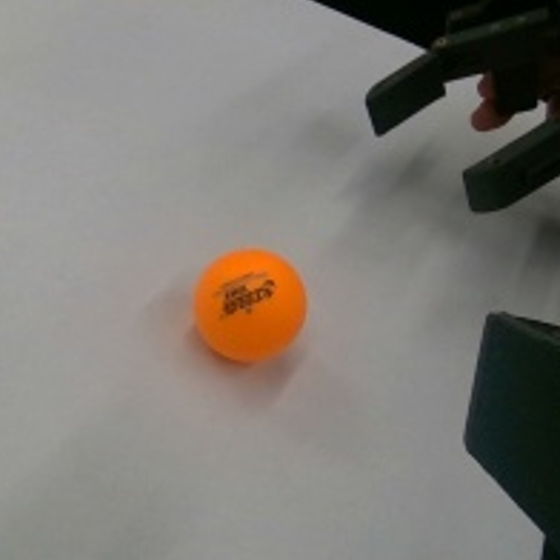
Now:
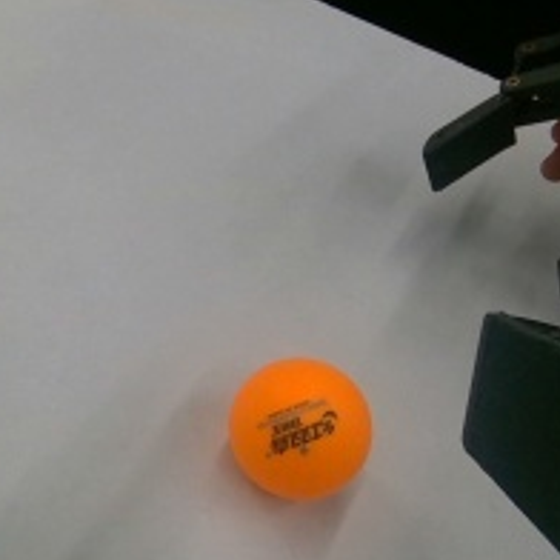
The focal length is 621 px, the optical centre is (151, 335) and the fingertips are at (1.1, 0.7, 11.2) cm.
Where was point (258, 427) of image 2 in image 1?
[213, 295]
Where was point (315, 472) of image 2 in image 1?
[259, 332]
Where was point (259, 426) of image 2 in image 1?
[214, 295]
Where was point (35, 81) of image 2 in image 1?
[38, 50]
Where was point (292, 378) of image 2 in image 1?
[242, 260]
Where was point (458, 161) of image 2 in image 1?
[396, 109]
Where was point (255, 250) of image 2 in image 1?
[222, 186]
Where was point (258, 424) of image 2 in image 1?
[213, 293]
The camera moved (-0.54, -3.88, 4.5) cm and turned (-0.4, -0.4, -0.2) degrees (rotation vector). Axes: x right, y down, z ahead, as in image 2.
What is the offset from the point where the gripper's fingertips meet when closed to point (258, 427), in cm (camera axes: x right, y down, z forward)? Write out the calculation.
Same point in image 1: (213, 295)
Lens distortion: small
Without the rotation = (213, 295) rotated by (0.4, 0.4, 0.2) degrees = (218, 291)
Parallax in y = 291 - 427 = -136 px
Pixels from centre = 291 - 335 = -44 px
Depth = (focal length * move down - pixels from centre * move ahead) / parallax = (621 * (-3.88) - (-44) * 4.5) / (-136) = (-2409.48 - (-198)) / (-136) = -2211.48 / (-136) = 16.3 cm
Right of the camera = (x - centre x) * depth / focal length = (258 - 151) * 16.3 / 621 = 2.8 cm
Down from the camera = (y - centre y) * depth / focal length = (427 - 335) * 16.3 / 621 = 2.4 cm
From the fingertips = (right, down, depth) - fingertips = (2.8, 2.4, 16.3) - (1.1, 0.7, 11.2) = (1.7, 1.7, 5.1) cm
Between the fingers? no
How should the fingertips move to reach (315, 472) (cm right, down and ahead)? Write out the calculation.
Same point in image 1: (259, 332)
Lens distortion: small
Without the rotation = (259, 332) rotated by (0.4, 0.4, 0.2) degrees = (263, 328)
Parallax in y = 328 - 472 = -144 px
Pixels from centre = 328 - 335 = -7 px
Depth = (focal length * move down - pixels from centre * move ahead) / parallax = (621 * (-3.88) - (-7) * 4.5) / (-144) = (-2409.48 - (-31.5)) / (-144) = -2377.98 / (-144) = 16.5 cm
Right of the camera = (x - centre x) * depth / focal length = (315 - 151) * 16.5 / 621 = 4.4 cm
Down from the camera = (y - centre y) * depth / focal length = (472 - 335) * 16.5 / 621 = 3.6 cm
From the fingertips = (right, down, depth) - fingertips = (4.4, 3.6, 16.5) - (1.1, 0.7, 11.2) = (3.3, 2.9, 5.3) cm
Between the fingers? no
